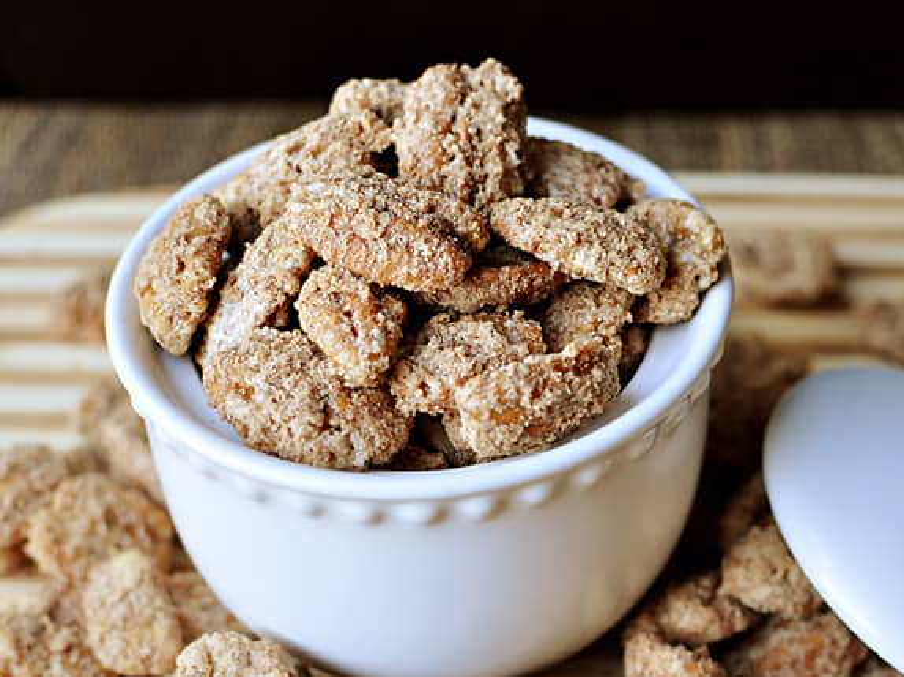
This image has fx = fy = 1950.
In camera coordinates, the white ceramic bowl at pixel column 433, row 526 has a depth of 341 mm.
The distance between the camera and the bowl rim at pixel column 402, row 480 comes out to 332 mm.
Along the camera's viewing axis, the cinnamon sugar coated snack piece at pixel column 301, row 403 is 338 mm out.
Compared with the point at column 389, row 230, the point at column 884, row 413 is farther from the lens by 65 mm.
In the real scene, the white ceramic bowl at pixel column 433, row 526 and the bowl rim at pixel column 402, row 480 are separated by 13 mm, point to point.
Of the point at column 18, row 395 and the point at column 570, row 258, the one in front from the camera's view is the point at column 570, row 258.
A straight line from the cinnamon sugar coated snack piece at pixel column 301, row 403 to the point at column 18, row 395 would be 152 mm long.
